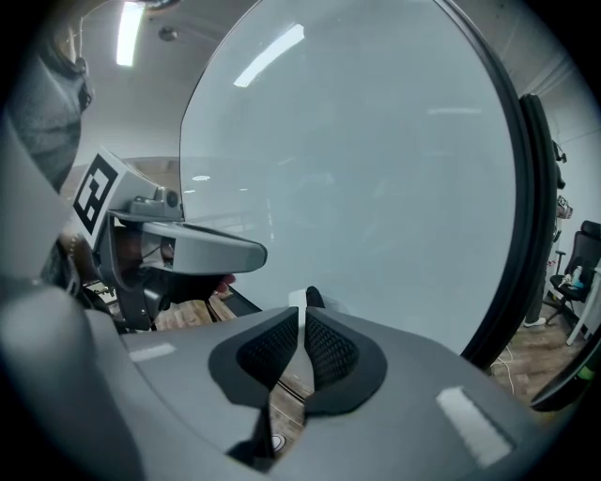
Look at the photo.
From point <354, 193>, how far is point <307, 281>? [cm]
13.8 cm
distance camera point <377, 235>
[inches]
5.1 in
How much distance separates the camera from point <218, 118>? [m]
0.285 m
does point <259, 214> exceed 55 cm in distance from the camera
No
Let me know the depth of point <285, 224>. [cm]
21.3 cm
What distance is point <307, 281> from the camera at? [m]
0.206 m
